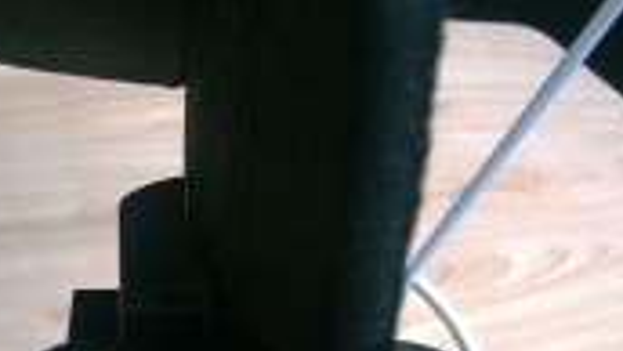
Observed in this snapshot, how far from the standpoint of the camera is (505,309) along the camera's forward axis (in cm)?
41.9

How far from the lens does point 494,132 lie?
0.57 m

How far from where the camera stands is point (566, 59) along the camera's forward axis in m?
0.28

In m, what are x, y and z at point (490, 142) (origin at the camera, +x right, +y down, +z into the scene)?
(0.112, -0.020, 0.554)

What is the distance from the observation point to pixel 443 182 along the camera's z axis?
19.32 inches

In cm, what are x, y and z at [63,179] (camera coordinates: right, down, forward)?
(-11.6, 0.1, 35.5)

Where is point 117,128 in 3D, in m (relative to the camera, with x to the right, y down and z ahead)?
(-0.101, -0.025, 0.402)

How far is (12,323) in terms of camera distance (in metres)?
0.28

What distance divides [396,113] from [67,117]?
365 mm

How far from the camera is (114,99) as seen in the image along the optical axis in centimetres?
42.2

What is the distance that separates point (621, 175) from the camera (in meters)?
0.59

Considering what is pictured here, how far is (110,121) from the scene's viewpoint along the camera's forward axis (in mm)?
405

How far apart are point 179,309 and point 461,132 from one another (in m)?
0.48

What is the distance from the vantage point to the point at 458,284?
0.42 metres
